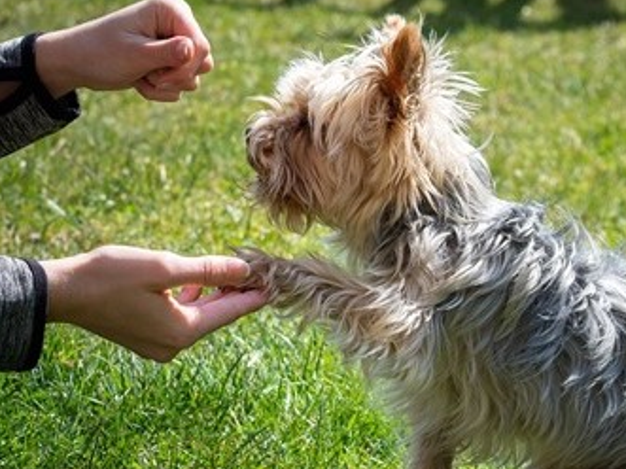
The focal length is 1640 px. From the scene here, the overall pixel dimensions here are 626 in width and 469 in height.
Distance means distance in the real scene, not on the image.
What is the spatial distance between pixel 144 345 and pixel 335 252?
2.51 feet

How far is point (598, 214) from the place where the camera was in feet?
18.2

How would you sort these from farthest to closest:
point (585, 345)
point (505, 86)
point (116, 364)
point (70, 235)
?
point (505, 86)
point (70, 235)
point (116, 364)
point (585, 345)

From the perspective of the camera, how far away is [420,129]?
3.41 meters

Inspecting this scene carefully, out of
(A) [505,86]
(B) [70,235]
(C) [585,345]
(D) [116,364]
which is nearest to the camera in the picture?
(C) [585,345]

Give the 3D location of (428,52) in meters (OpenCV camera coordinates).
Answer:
(0.24, -0.38, 3.38)

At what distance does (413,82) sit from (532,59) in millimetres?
4730

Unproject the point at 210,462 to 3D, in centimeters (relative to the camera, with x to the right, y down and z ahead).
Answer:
(-23, 51, 372)

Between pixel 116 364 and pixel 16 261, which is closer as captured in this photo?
pixel 16 261

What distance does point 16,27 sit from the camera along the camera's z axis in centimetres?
773

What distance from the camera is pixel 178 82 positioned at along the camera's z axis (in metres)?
3.32

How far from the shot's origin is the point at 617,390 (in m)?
3.38

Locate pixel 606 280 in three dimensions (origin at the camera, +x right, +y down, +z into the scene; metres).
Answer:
(0.62, 0.10, 3.46)

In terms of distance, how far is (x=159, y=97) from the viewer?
11.1ft

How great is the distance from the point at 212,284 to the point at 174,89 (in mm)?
455

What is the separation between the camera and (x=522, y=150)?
6297 millimetres

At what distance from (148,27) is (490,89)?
414cm

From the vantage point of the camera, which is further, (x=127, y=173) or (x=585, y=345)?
(x=127, y=173)

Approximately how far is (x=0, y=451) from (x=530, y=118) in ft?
12.1

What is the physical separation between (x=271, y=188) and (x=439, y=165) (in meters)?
0.36

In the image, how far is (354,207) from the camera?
348 cm

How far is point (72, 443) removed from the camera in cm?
369
